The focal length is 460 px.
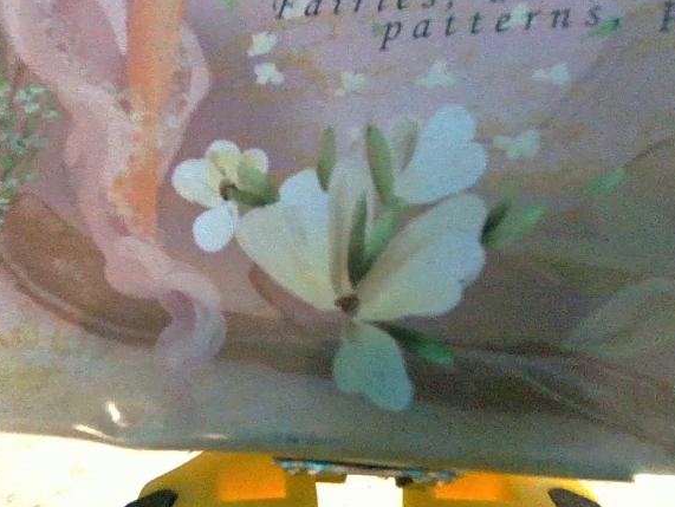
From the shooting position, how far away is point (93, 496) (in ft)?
0.523

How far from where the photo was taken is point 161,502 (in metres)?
0.062

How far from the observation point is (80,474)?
0.161m

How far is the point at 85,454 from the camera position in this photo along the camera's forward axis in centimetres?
16.1

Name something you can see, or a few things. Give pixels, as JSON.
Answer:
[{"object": "padlock", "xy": [352, 467]}]

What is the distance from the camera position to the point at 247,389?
8.1 cm

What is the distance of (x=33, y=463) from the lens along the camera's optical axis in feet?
0.541

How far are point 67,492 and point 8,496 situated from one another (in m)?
0.024

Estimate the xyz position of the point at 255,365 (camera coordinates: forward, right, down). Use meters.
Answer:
(0.082, -0.014, 0.020)

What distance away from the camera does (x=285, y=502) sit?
0.204ft

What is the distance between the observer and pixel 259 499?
0.205ft

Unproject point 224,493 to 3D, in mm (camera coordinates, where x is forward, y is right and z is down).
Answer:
(63, -16, 33)
